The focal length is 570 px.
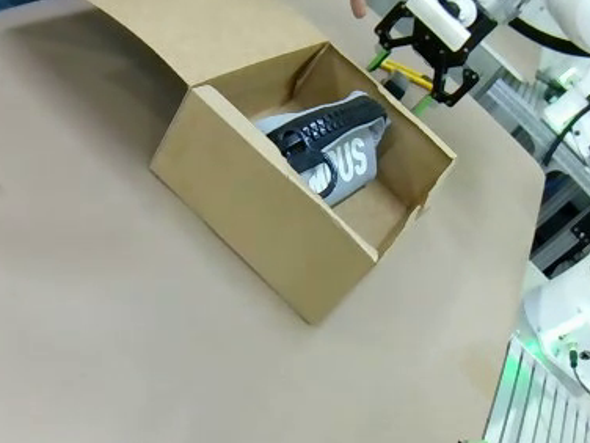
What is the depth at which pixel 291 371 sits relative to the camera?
1.300 ft

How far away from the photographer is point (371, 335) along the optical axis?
464mm

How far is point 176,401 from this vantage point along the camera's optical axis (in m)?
0.334

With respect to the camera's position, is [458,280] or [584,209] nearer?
[458,280]

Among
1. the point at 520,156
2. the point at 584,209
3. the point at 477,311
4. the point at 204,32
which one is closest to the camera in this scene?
the point at 204,32

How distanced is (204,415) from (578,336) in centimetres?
70.9

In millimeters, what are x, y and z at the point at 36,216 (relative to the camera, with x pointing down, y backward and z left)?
(-7, -362, 176)

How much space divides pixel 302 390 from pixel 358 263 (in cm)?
9.9

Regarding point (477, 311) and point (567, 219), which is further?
point (567, 219)

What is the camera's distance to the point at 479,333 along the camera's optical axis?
1.808ft

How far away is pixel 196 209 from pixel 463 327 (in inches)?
11.27

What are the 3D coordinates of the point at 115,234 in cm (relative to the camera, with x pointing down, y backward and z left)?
(0.8, -38.8, 12.6)

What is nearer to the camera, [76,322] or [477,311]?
[76,322]

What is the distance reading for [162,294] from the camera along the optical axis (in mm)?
379

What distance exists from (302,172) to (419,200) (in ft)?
0.725

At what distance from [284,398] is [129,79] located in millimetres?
321

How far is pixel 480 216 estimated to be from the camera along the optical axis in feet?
2.328

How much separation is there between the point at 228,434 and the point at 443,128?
61.2 cm

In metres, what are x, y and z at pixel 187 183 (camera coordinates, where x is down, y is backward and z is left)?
(-0.030, -0.432, 0.082)

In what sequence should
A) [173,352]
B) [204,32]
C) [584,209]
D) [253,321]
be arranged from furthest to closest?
[584,209] > [204,32] > [253,321] > [173,352]

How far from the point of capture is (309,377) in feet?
1.317

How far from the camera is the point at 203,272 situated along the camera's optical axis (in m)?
0.411

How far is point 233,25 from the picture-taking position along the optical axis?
0.490m
